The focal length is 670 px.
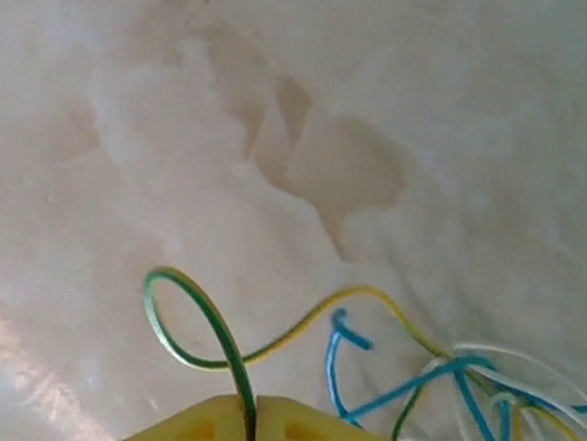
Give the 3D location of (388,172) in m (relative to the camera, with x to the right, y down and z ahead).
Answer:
(0.022, -0.011, 0.159)

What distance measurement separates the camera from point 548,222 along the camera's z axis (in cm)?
16.9

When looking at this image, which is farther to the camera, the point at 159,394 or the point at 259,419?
the point at 159,394

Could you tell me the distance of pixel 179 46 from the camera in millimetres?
143

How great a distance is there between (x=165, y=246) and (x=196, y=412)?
75 millimetres

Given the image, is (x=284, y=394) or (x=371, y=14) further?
(x=284, y=394)

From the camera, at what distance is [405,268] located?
166 mm

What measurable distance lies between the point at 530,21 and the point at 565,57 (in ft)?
0.041

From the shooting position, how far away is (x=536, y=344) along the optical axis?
0.585 feet

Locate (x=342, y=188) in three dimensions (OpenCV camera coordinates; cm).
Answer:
(1.1, -0.8, 15.8)

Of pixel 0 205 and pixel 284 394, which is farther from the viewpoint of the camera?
pixel 284 394

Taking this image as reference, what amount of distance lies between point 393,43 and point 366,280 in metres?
0.056

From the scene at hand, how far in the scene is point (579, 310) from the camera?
177mm

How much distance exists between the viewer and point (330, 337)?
0.168 metres

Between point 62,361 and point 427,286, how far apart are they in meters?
0.091

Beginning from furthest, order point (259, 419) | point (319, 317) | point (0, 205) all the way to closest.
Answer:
point (319, 317), point (0, 205), point (259, 419)

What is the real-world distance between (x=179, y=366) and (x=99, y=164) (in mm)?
53

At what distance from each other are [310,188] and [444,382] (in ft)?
0.206

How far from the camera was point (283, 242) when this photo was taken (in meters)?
0.159

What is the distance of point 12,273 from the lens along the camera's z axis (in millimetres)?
151

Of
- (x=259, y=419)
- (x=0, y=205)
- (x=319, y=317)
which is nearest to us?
(x=259, y=419)

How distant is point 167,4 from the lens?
0.140 meters

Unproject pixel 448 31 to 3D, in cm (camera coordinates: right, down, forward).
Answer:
(3.5, -4.3, 15.2)
